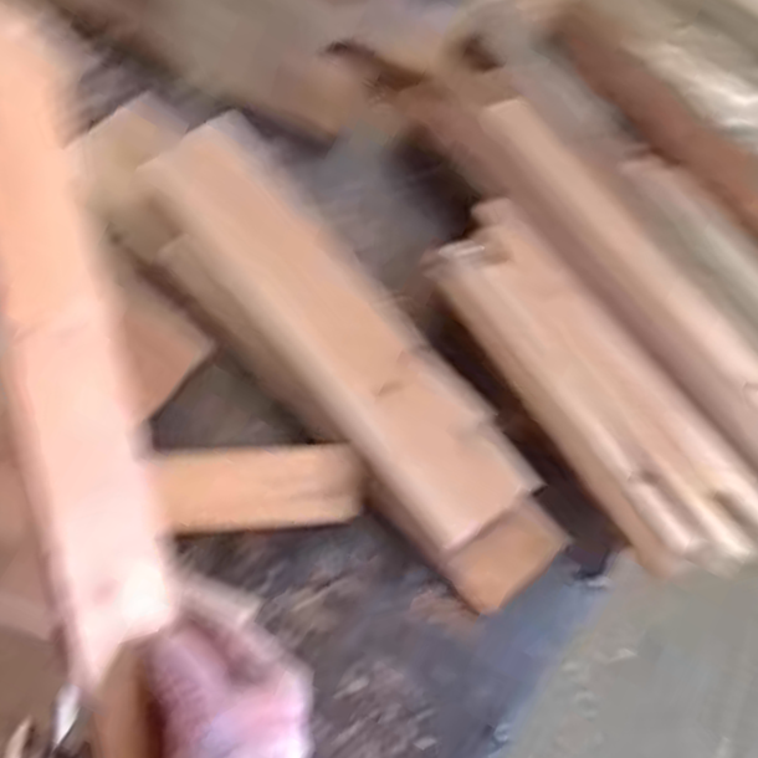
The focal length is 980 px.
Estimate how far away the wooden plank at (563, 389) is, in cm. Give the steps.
Edges: (443, 248), (684, 568)
Actual span ≈ 29.3 cm
Span in pixels = √((684 - 443)² + (568 - 248)²) = 401 px
Depth = focal length × actual span / span in pixels = 980 × 29.3 / 401 = 71.6 cm
